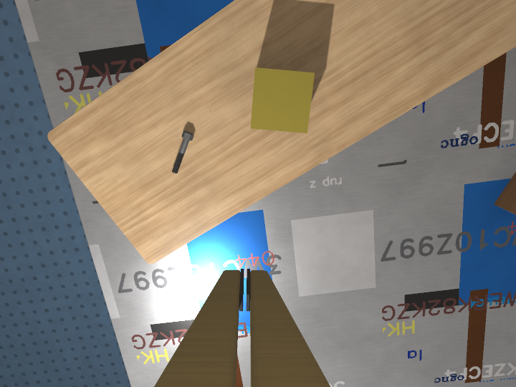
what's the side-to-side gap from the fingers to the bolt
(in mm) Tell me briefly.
Close to 83 millimeters left.
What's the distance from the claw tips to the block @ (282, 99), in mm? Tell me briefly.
254 millimeters.
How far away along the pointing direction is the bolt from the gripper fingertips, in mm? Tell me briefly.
296 millimeters from the fingertips.
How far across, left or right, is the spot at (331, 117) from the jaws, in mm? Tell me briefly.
Should be 107 millimeters right.
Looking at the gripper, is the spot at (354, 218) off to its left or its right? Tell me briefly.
I'm going with right.
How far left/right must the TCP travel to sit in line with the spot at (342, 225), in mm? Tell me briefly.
My estimate is 133 millimeters right.
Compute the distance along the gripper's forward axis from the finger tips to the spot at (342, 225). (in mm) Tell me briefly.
The spot at (342, 225) is 305 millimeters ahead.
